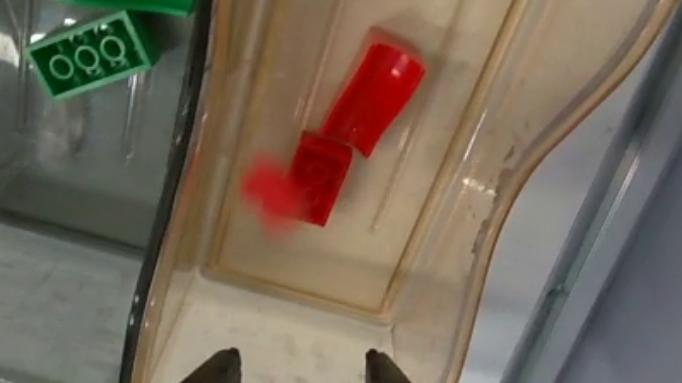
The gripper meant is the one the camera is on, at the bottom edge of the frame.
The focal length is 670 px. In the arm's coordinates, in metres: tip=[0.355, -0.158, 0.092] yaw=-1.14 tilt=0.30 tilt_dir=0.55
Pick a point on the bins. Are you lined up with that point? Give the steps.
Bins: at (482, 47)
Going straight down, the gripper lands at: (317, 228)
Offset right in the picture: about 0.045 m
Offset up in the picture: about 0.051 m
Picture right, in the arm's axes = (cos(yaw), sin(yaw)) = (cos(-1.14), sin(-1.14)) = (0.418, -0.909)
Picture up, in the arm's axes = (-sin(yaw), cos(yaw)) = (0.909, 0.418)
Move = offset right * picture right + offset up * picture up = 0.045 * (0.418, -0.909) + 0.051 * (0.909, 0.418) = (0.065, -0.020) m
Goal = tip + move = (0.355, -0.158) + (0.065, -0.020) = (0.420, -0.178) m
Distance to move = sqrt(0.065^2 + (-0.020)^2) = 0.068 m
Lined up (within 0.02 m)? 0.068 >= 0.02, so no
